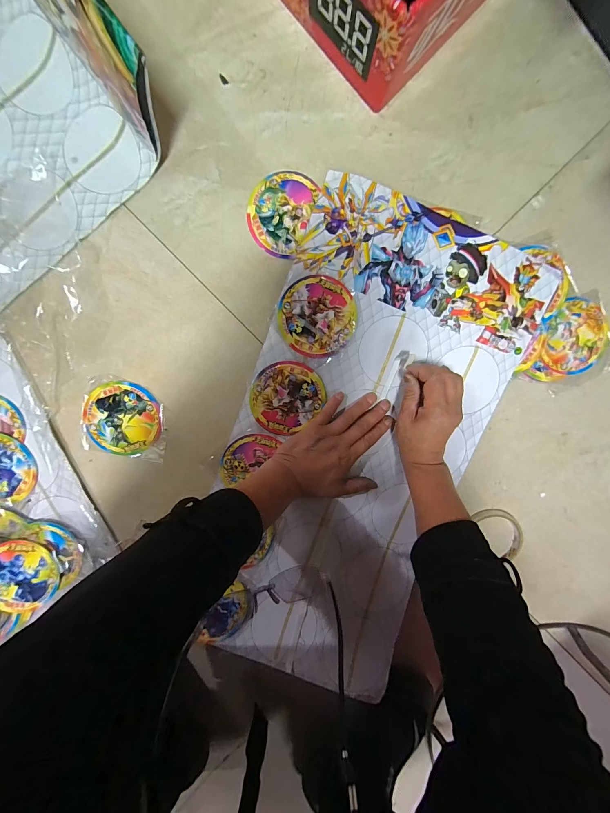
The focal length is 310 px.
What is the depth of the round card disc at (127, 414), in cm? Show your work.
Opposite edges: (81, 419), (163, 419)
Real size ≈ 10.6 cm
Size in the image = 163 − 81 = 82 px
Distance = focal length × real size / size in the image = 310 × 10.6 / 82 = 40.1 cm
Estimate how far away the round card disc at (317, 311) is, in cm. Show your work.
Opposite edges: (316, 274), (316, 358)
Real size ≈ 10.4 cm
Size in the image = 358 − 274 = 84 px
Distance = focal length × real size / size in the image = 310 × 10.4 / 84 = 38.4 cm
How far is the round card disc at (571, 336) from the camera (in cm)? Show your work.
Opposite edges: (575, 296), (575, 375)
Real size ≈ 10.2 cm
Size in the image = 375 − 296 = 79 px
Distance = focal length × real size / size in the image = 310 × 10.2 / 79 = 40.0 cm
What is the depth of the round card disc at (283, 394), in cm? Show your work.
Opposite edges: (248, 398), (327, 398)
Real size ≈ 10.2 cm
Size in the image = 327 − 248 = 79 px
Distance = focal length × real size / size in the image = 310 × 10.2 / 79 = 40.0 cm
